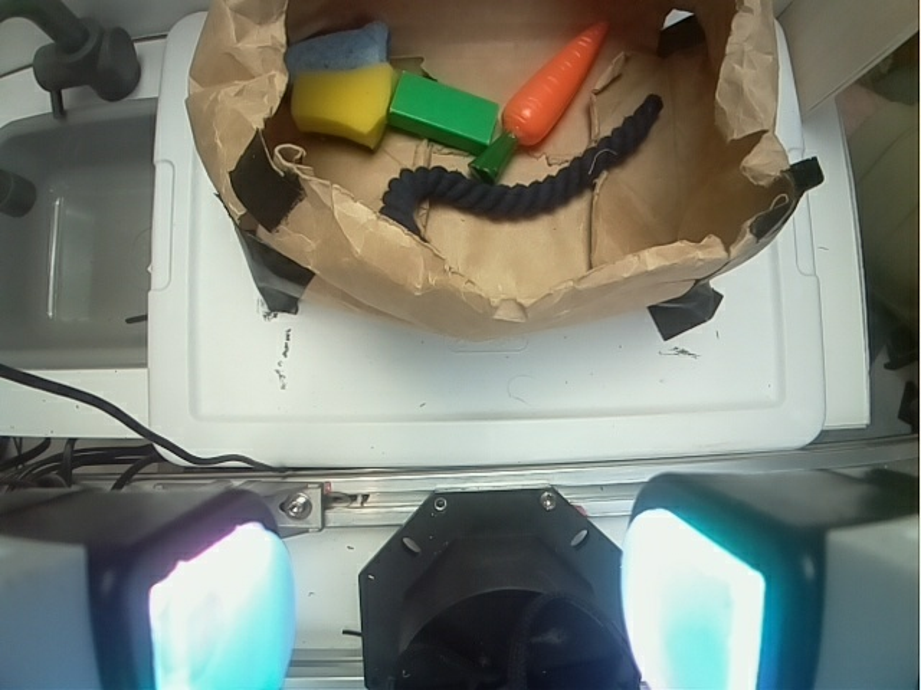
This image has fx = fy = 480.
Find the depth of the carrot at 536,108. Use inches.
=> 10.6
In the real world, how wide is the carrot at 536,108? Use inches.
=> 1.0
